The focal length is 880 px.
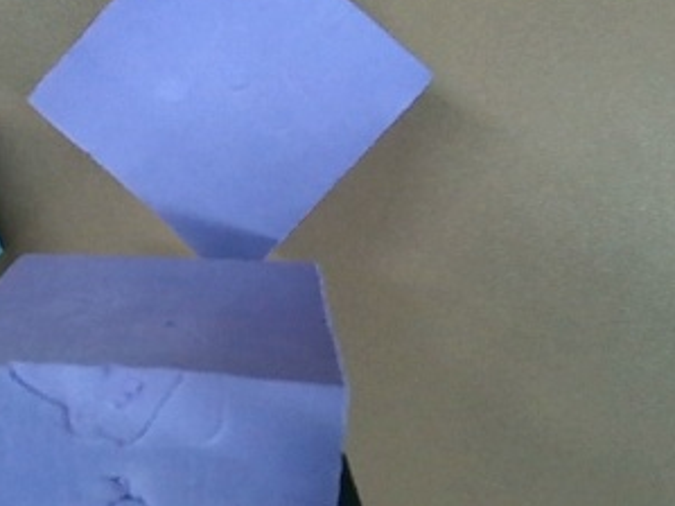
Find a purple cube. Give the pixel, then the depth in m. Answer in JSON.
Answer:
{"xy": [138, 466], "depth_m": 0.121}

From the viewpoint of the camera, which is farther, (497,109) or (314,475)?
(497,109)

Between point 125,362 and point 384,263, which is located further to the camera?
point 384,263

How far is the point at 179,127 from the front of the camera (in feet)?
0.582

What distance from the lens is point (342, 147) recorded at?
0.593ft

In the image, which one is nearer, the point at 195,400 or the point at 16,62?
the point at 195,400

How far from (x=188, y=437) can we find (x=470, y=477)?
6.46 inches

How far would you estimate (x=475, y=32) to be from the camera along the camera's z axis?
238mm

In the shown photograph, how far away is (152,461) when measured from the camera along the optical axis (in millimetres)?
121

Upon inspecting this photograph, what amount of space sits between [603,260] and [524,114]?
0.154 feet

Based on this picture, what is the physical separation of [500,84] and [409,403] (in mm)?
93

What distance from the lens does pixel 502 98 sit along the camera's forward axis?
0.796ft

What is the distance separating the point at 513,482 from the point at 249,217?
0.435ft

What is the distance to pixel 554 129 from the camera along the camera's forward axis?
24.6 cm

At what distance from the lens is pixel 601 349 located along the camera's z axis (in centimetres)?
26.2

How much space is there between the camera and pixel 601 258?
0.256 m

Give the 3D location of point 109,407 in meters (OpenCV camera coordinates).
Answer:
(-0.031, 0.021, 0.118)

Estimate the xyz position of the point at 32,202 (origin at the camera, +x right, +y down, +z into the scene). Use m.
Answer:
(-0.086, -0.014, 0.238)
